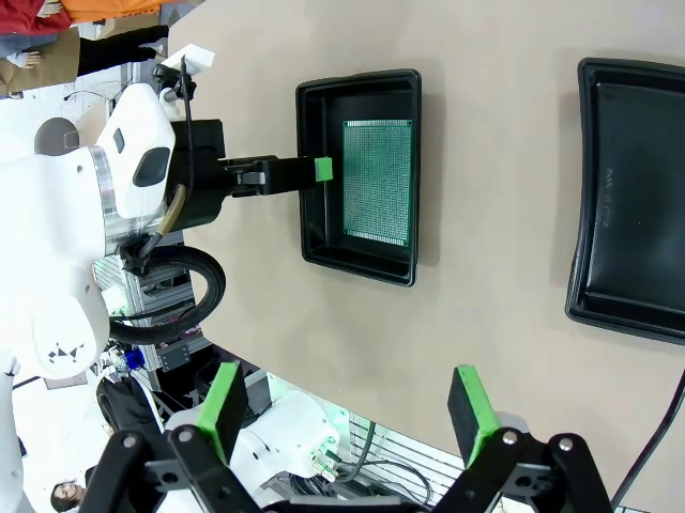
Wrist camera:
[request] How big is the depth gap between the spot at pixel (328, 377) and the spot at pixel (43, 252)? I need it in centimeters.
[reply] About 31.3 cm.
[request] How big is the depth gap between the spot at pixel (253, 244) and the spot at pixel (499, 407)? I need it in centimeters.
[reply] About 18.0 cm.
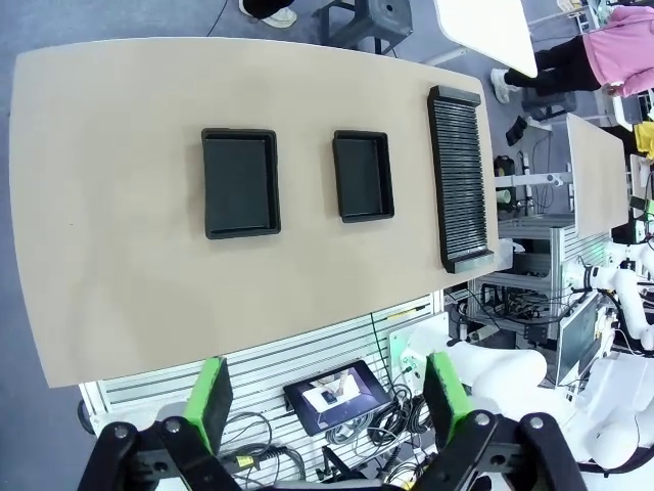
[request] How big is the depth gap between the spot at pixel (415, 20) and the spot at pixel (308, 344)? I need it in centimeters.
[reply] About 109.7 cm.
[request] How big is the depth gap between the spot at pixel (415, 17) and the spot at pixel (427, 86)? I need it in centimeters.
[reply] About 112.8 cm.
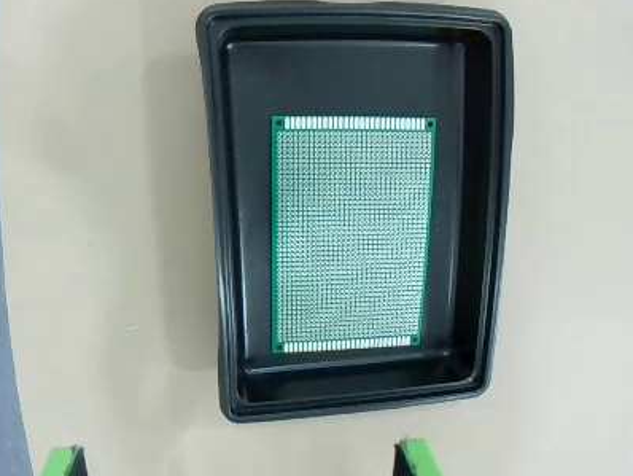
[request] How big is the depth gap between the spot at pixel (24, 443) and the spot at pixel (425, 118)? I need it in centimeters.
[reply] About 94.2 cm.
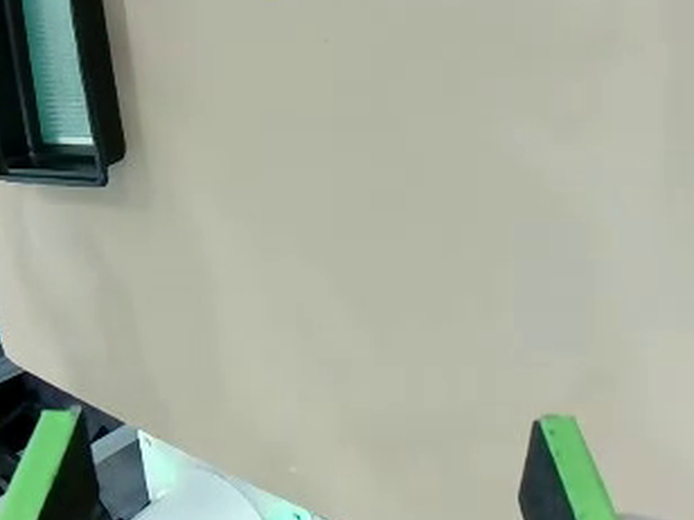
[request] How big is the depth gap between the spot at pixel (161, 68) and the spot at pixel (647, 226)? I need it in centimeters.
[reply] About 13.9 cm.
